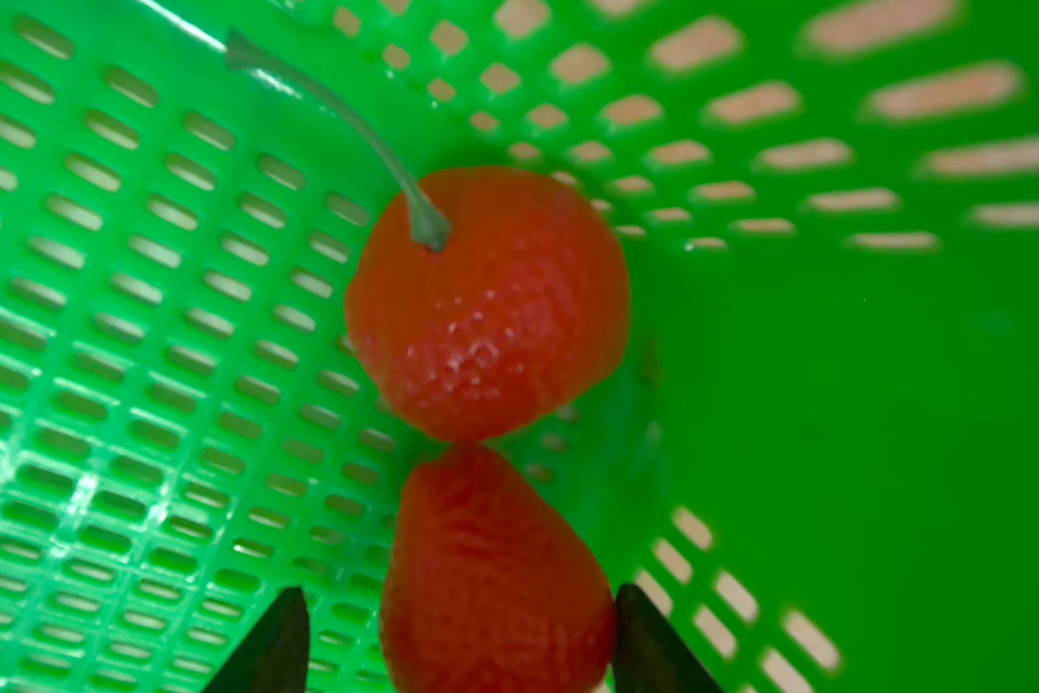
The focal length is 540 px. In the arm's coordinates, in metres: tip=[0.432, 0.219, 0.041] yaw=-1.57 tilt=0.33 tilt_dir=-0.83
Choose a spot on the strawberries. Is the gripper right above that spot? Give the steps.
Strawberries: pixel (494, 615)
Going straight down, the gripper lands at: (452, 628)
Gap right in the image ≈ 0.006 m
Gap up in the image ≈ 0.005 m
Image right, in the arm's axes = (cos(yaw), sin(yaw)) = (cos(-1.57), sin(-1.57)) = (0.001, -1.000)
Image up, in the arm's axes = (-sin(yaw), cos(yaw)) = (1.000, 0.001)
Move = gap right * image right + gap up * image up = 0.006 * (0.001, -1.000) + 0.005 * (1.000, 0.001) = (0.005, -0.006) m
Goal = tip + move = (0.432, 0.219) + (0.005, -0.006) = (0.437, 0.213) m
Distance to move = sqrt(0.005^2 + (-0.006)^2) = 0.008 m
Lined up (within 0.02 m)? 0.008 < 0.02, so yes
